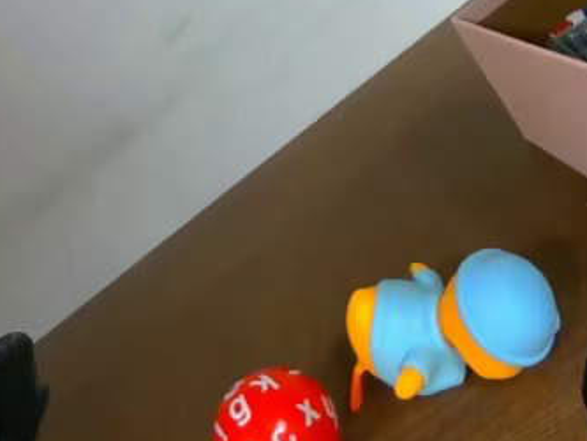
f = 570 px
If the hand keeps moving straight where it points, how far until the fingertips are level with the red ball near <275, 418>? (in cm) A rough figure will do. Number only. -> 11
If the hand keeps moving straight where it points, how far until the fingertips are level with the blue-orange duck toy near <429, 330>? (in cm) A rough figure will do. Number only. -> 14
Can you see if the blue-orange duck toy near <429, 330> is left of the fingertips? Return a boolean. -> false
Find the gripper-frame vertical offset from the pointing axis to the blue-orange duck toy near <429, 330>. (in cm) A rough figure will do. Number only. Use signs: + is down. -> 12
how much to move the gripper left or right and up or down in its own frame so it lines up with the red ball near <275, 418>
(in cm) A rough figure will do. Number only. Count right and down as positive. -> [-2, 15]
